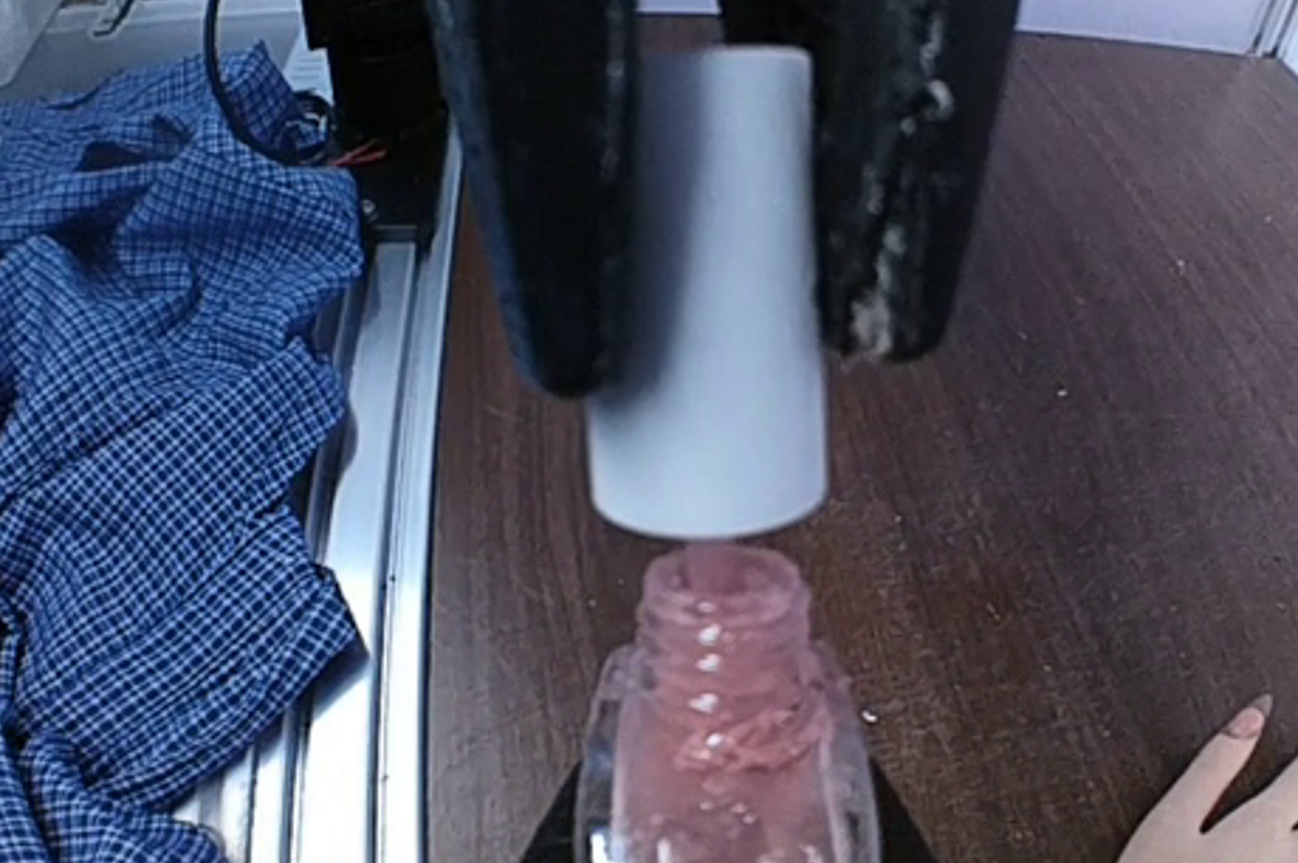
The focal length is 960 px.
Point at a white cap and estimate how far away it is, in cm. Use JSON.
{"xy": [709, 427], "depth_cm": 6.5}
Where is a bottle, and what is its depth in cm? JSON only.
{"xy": [729, 853], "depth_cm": 5.8}
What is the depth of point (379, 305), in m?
0.437
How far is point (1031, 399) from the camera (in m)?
0.435
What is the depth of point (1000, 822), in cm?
28.9
